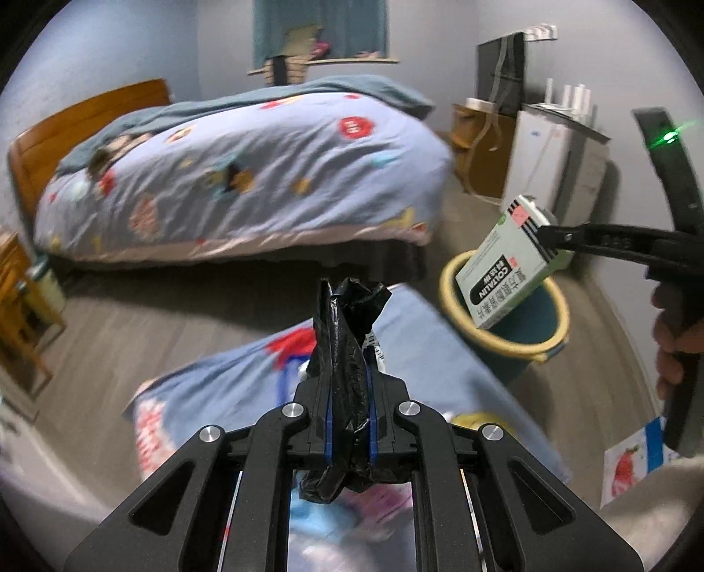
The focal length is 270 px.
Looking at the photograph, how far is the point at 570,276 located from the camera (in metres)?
0.86

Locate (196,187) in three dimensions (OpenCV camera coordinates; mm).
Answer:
(-399, -265, 575)

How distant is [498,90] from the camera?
94.4cm

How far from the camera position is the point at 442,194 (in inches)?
18.02

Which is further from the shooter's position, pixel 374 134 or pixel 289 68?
pixel 289 68

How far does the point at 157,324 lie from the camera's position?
725 mm

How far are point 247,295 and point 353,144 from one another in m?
0.56

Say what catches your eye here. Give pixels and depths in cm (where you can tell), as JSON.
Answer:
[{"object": "blue patterned quilt", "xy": [247, 176], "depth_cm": 55.4}, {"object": "blue patterned cloth", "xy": [423, 334], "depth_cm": 40.8}, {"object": "crumpled black plastic bag", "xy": [348, 334]}, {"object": "carton", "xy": [506, 268]}, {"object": "white cabinet", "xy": [550, 163], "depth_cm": 66.7}]

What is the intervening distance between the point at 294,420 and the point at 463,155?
1631 mm

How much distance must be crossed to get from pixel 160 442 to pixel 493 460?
15.80 inches

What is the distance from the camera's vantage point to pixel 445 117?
236.6 centimetres

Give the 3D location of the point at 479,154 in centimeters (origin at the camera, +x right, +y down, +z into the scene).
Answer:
(67.8, -72.6, 119.9)

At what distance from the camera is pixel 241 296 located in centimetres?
81.1

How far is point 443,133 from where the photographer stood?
8.213 feet

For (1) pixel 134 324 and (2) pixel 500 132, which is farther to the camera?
(2) pixel 500 132

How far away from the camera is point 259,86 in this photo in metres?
2.28

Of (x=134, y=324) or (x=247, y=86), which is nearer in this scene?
(x=134, y=324)

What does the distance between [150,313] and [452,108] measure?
3.09 m
